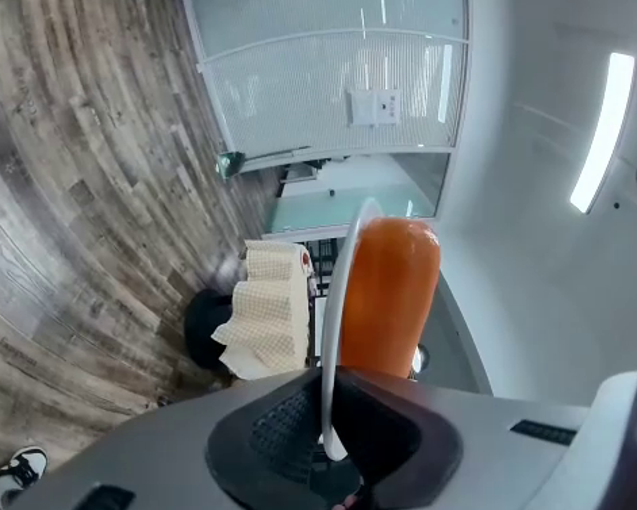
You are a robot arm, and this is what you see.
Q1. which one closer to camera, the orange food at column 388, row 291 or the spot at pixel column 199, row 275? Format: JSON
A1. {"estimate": "orange food at column 388, row 291"}

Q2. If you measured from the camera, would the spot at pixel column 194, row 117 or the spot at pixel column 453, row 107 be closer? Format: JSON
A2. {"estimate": "spot at pixel column 194, row 117"}

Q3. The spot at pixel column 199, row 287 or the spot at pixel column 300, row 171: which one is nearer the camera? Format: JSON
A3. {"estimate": "spot at pixel column 199, row 287"}

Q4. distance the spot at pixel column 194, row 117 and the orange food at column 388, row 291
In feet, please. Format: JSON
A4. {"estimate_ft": 5.9}

